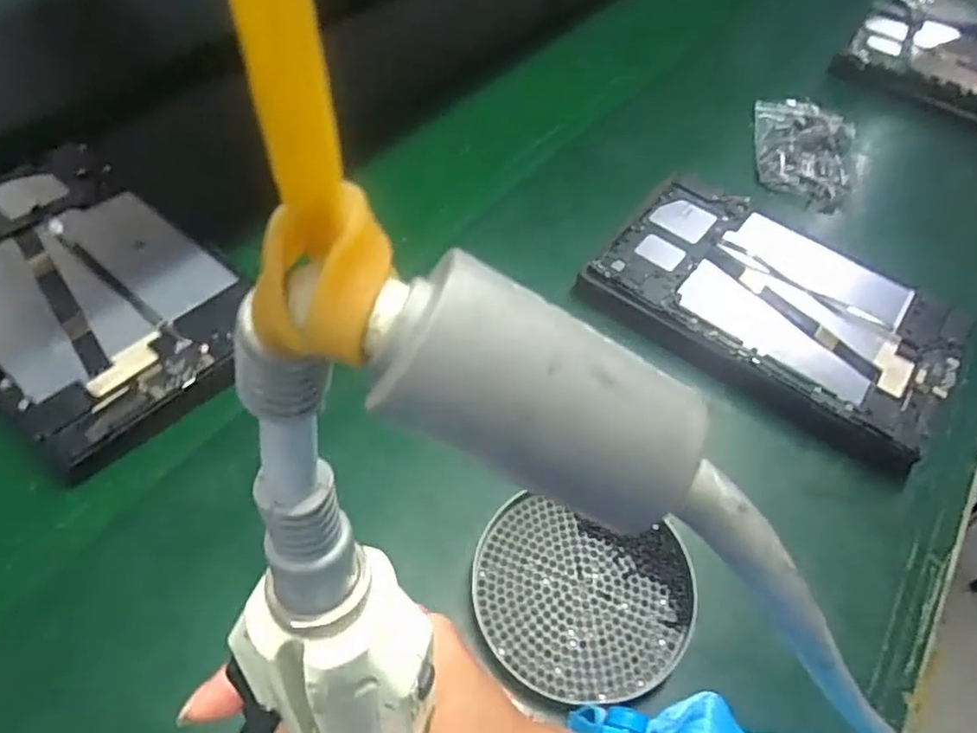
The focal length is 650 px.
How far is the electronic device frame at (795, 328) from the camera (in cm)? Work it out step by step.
Edge pixels: (616, 234), (940, 408)
True size ~ 26.5 cm
Size in pixels = sqrt((940 - 616)**2 + (408 - 234)**2) = 368 px
Depth = focal length * true size / size in pixels = 650 * 26.5 / 368 = 46.8 cm
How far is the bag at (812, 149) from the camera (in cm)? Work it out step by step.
Edge pixels: (806, 99), (806, 204)
True size ~ 9.8 cm
Size in pixels = 204 - 99 = 105 px
Depth = focal length * true size / size in pixels = 650 * 9.8 / 105 = 60.7 cm
